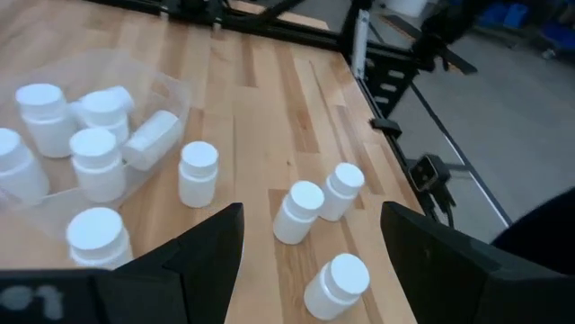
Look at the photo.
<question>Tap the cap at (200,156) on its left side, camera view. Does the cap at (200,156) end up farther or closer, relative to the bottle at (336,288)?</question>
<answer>Closer</answer>
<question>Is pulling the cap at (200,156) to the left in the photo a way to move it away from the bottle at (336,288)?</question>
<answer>Yes</answer>
